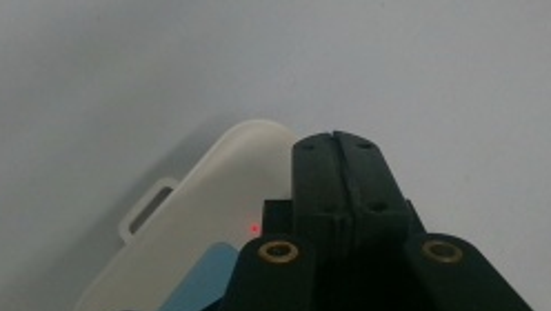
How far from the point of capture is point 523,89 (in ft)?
0.540

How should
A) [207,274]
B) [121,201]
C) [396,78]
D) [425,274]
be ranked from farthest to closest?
[396,78] > [121,201] > [207,274] > [425,274]

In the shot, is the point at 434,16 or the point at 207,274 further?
the point at 434,16

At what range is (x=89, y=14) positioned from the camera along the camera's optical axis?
0.152 meters

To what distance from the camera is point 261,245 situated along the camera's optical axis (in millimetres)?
75

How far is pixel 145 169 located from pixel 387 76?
0.083 m

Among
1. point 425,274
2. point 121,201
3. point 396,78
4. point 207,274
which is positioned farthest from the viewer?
point 396,78

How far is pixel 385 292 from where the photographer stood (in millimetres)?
81

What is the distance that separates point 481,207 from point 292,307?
11.1 centimetres

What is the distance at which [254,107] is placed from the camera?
0.495 feet

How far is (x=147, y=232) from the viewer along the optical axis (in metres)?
0.108

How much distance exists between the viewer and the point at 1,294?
12.9 centimetres

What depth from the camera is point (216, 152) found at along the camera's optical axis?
4.53 inches

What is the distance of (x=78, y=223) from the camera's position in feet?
0.445

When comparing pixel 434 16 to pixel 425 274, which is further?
pixel 434 16

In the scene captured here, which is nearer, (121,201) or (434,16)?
(121,201)

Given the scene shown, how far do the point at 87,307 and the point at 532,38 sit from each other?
16.6cm

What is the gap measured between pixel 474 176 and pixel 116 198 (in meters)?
0.111

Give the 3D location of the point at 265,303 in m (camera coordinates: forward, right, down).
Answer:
(0.062, -0.001, 0.019)

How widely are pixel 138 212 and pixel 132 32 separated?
57 millimetres

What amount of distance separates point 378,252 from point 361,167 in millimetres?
17

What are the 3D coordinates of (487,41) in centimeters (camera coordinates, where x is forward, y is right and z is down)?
(16.8, 7.5, -4.1)

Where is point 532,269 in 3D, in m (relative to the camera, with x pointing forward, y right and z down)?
(0.149, 0.080, 0.036)
